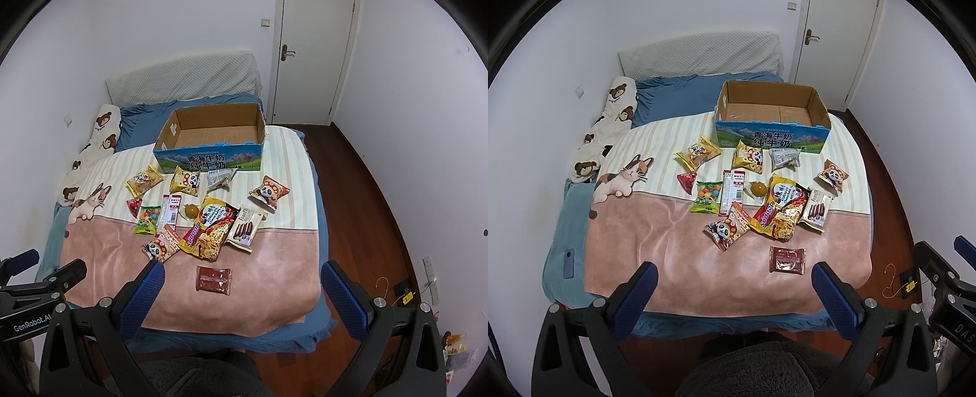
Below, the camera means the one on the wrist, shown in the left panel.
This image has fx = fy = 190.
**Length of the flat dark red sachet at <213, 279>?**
about 6.8 cm

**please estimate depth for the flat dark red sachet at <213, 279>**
about 34.4 cm

